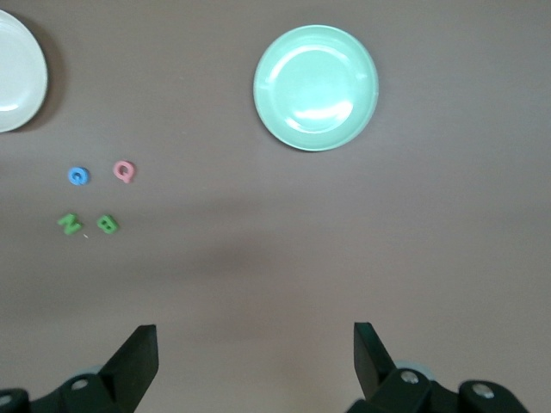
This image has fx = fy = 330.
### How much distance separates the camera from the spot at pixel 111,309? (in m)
From where the picture was taken, the spot at pixel 111,309 is about 0.630 m away.

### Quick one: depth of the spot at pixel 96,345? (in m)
The spot at pixel 96,345 sits 0.641 m from the camera.

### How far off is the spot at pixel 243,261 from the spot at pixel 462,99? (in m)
The segment joining the spot at pixel 462,99 and the spot at pixel 243,261 has a length of 0.471 m.

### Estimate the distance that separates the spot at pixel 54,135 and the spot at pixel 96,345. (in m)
The direct distance between the spot at pixel 54,135 and the spot at pixel 96,345 works out to 0.402 m.

